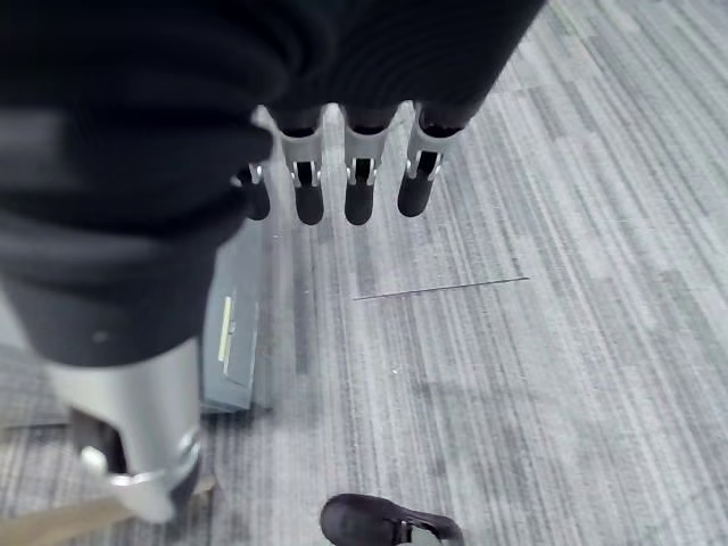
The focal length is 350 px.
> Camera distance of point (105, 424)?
109 mm
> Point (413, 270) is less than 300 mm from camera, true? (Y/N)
N
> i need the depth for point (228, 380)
553 mm
